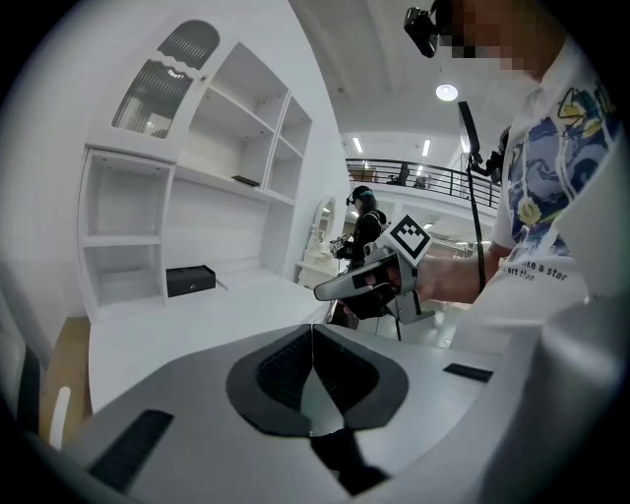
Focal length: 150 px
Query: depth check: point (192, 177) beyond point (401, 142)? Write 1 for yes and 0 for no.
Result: 0
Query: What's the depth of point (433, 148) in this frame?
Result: About 11.0 ft
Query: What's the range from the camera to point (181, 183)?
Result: About 1.6 ft
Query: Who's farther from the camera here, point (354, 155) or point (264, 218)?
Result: Point (354, 155)
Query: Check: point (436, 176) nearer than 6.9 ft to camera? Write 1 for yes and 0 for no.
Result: 0
